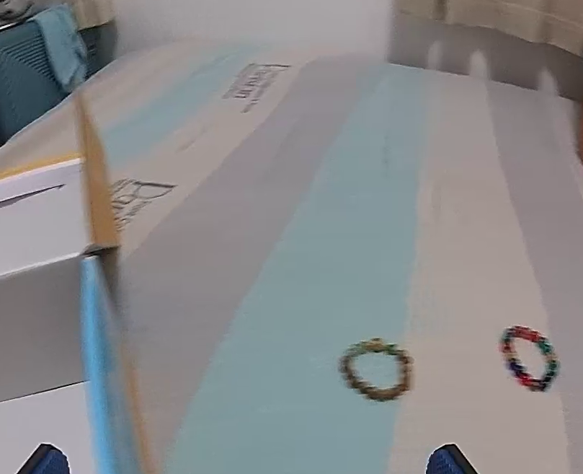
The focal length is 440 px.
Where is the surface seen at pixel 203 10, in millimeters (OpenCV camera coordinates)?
(-233, -670, 1158)

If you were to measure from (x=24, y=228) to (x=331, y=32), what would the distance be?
96.8cm

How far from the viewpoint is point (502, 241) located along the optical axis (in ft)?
1.70

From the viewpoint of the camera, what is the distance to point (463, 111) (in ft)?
2.90

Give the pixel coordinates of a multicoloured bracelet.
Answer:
[530, 358]

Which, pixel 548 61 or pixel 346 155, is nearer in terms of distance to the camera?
pixel 346 155

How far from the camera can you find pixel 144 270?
44.8 centimetres

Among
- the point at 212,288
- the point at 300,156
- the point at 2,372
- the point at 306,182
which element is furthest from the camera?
the point at 300,156

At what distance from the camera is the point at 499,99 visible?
3.114ft

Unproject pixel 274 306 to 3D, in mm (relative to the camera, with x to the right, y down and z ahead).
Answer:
(-15, 63, 403)

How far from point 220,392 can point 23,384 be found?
6.51 inches

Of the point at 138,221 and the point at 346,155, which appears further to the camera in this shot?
the point at 346,155

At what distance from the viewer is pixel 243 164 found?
670mm

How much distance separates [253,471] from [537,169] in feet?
2.33

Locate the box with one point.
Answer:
[126, 436]

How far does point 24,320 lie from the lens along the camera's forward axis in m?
0.27

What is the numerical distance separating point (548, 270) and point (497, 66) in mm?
827

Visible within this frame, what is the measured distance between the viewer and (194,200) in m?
0.58

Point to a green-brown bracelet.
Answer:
[378, 371]

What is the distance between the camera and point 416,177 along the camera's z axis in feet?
2.12
